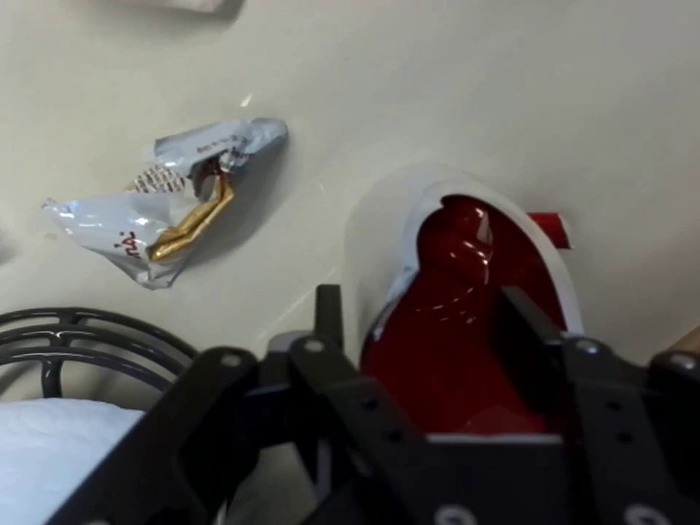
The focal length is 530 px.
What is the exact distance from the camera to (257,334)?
26.7cm

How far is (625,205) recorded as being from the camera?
26.2 centimetres

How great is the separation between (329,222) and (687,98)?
0.166 meters

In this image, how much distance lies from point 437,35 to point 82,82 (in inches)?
5.72

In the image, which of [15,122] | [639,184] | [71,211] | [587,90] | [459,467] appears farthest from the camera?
[639,184]

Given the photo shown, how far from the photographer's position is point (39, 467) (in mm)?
179

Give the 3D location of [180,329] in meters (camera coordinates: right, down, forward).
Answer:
(-0.084, 0.033, 0.261)

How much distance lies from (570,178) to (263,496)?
240 mm

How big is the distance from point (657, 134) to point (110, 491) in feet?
0.855

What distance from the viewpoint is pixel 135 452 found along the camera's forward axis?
8.8 centimetres

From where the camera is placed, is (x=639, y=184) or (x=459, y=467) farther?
(x=639, y=184)

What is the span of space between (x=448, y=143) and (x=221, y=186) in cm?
10.3

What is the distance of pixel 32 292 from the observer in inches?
9.61

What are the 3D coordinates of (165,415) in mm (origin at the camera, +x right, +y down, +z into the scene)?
(-34, 28, 97)

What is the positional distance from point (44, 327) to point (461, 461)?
214 mm

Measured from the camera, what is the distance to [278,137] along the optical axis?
22.2 cm

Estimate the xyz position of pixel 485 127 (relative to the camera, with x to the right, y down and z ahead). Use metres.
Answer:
(0.059, -0.059, 0.239)

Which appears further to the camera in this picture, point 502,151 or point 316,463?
point 502,151

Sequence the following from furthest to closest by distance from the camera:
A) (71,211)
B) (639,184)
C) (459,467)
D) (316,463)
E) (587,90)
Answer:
(639,184)
(587,90)
(71,211)
(316,463)
(459,467)

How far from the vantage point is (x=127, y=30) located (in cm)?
20.6

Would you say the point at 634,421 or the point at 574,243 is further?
the point at 574,243

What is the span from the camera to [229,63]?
21.5 centimetres

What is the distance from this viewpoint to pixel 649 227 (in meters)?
0.268
